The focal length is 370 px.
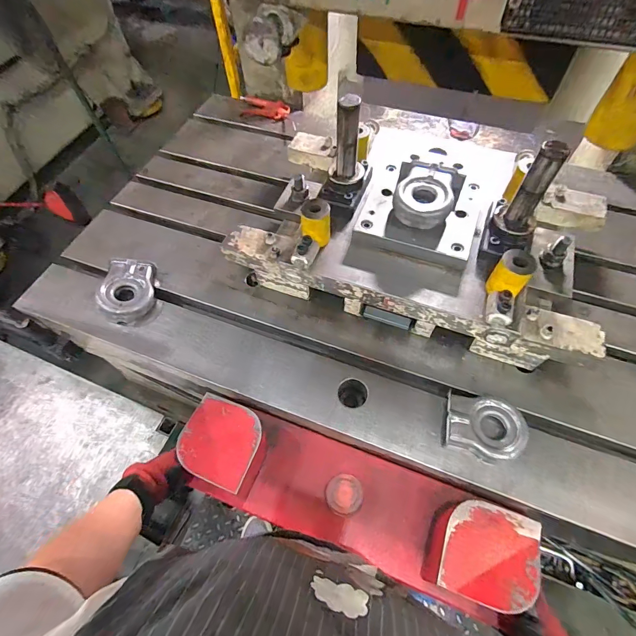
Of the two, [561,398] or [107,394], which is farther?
[107,394]

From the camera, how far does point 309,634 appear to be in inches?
8.90

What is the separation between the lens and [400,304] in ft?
2.035

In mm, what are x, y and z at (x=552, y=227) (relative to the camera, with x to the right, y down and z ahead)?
(470, -182, 736)

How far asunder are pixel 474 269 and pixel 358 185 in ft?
0.881

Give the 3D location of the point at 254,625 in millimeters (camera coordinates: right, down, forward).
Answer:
(-37, 181, 216)

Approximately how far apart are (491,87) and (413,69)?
0.088m

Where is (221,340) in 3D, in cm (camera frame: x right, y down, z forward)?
(-17.5, 4.0, 66.4)

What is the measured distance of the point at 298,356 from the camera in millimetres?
671

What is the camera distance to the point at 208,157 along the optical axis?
0.976 m

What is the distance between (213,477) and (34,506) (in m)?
0.661

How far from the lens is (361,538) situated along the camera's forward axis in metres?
0.569

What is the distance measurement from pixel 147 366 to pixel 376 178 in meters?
0.568

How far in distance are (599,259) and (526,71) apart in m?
0.565

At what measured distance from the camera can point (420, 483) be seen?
0.584 metres

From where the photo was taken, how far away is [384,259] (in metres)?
0.636

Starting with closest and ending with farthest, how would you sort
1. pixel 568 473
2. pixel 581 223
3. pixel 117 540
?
1. pixel 117 540
2. pixel 568 473
3. pixel 581 223

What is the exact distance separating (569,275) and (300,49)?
0.573 m

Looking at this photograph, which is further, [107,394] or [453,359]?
[107,394]

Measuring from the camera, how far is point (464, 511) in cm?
51.7

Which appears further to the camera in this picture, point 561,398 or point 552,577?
point 552,577

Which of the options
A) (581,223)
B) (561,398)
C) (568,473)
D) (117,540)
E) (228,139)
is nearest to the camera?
(117,540)

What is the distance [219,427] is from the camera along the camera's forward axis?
0.577m
